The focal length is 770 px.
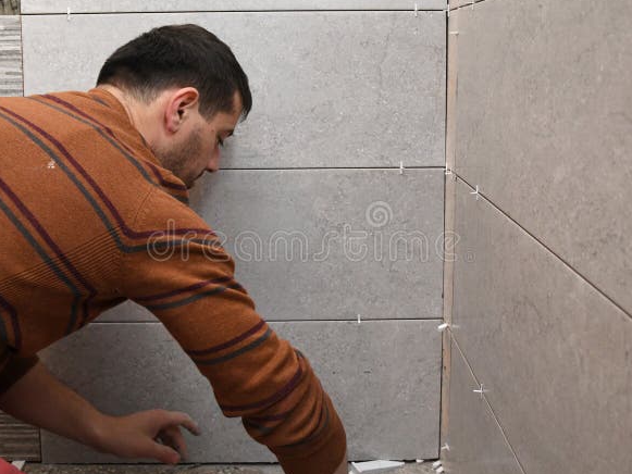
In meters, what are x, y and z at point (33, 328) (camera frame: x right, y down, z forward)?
(-0.43, 0.14, 1.17)

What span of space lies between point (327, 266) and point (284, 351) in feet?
2.30

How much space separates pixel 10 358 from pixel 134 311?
2.19 feet

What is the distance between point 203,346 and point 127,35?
935 millimetres

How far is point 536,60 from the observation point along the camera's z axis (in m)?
1.12

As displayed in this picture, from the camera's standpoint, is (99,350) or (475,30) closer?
(475,30)

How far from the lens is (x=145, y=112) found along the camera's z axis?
132 centimetres

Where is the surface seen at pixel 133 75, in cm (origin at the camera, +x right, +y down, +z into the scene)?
(-32, -28, 134)

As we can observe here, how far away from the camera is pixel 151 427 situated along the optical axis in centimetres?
157

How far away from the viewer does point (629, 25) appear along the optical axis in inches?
31.8

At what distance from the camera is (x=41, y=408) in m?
1.59

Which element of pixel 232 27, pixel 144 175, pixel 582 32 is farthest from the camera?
pixel 232 27

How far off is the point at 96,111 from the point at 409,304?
982 millimetres

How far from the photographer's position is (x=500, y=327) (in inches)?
53.9

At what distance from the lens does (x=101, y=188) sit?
3.55 feet

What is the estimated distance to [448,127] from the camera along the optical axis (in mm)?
1806

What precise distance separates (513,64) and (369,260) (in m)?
0.76

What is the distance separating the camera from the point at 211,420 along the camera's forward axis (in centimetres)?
197

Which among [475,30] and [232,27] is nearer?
[475,30]

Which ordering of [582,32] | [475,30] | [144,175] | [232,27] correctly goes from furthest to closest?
[232,27] > [475,30] > [144,175] > [582,32]

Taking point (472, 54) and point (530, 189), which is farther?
point (472, 54)

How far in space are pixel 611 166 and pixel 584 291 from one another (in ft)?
0.57

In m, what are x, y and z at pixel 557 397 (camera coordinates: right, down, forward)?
(0.33, 0.22, 1.07)
